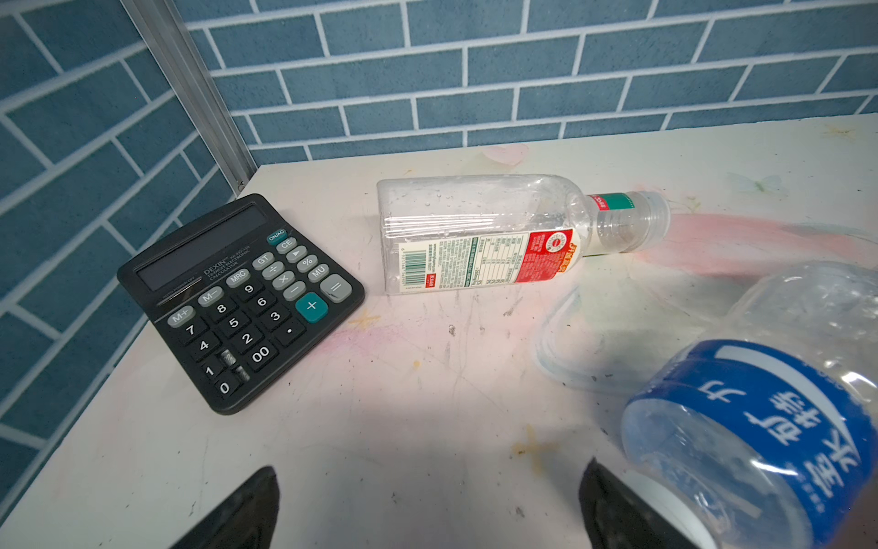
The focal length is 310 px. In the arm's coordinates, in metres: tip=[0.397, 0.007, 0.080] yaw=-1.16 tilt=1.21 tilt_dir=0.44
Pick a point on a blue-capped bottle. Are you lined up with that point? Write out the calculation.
Blue-capped bottle: at (751, 422)
Going straight down, the gripper lands at: (437, 522)
Gap right in the picture: about 0.109 m
Gap up in the picture: about 0.014 m
Picture right, in the arm's axes = (cos(yaw), sin(yaw)) = (cos(-1.16), sin(-1.16)) = (0.399, -0.917)
Picture up, in the arm's axes = (-sin(yaw), cos(yaw)) = (0.917, 0.399)
Move = gap right * picture right + gap up * picture up = 0.109 * (0.399, -0.917) + 0.014 * (0.917, 0.399) = (0.056, -0.094) m
Target = tip + move = (0.397, 0.007) + (0.056, -0.094) = (0.453, -0.087) m
Length of the move = sqrt(0.056^2 + (-0.094)^2) = 0.109 m
Lined up (within 0.02 m)? 0.109 >= 0.02, so no
